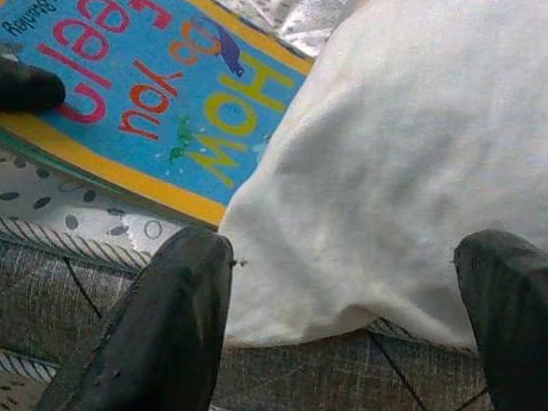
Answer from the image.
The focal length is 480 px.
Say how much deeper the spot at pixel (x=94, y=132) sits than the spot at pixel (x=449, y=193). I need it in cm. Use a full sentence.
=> Depth-wise, the spot at pixel (x=94, y=132) exceeds the spot at pixel (x=449, y=193) by 9.1 cm.
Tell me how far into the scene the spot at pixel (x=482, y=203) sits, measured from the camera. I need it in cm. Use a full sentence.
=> Relative to the camera, the spot at pixel (x=482, y=203) sits at a depth of 15.4 cm.
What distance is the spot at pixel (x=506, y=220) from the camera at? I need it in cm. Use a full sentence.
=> The spot at pixel (x=506, y=220) is at a depth of 15.1 cm.
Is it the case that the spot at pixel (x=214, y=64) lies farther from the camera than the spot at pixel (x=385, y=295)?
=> yes
